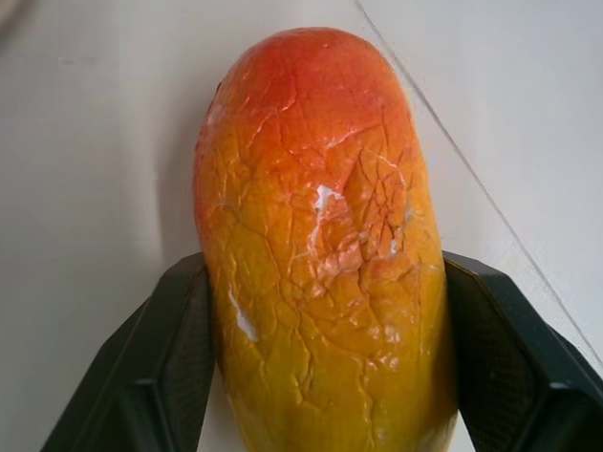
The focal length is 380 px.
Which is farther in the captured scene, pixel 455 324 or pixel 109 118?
pixel 109 118

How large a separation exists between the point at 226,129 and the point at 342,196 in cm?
2.6

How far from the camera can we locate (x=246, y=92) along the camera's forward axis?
73mm

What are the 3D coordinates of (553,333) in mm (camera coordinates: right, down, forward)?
(42, 18, 62)

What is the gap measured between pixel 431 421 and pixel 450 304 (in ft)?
0.074

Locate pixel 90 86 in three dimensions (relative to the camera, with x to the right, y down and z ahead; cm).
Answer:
(-6.1, -4.0, 10.8)

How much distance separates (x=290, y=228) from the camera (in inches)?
2.56

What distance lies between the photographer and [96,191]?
103mm

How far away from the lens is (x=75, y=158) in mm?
103

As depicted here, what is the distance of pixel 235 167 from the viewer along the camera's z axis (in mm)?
70

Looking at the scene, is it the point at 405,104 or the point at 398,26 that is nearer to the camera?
the point at 405,104

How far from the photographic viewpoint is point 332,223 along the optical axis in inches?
2.58

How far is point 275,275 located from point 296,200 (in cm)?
1.3

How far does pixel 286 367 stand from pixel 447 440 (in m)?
0.036

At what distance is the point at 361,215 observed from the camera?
67mm

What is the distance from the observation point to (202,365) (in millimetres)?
71

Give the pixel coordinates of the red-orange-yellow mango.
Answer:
(322,253)
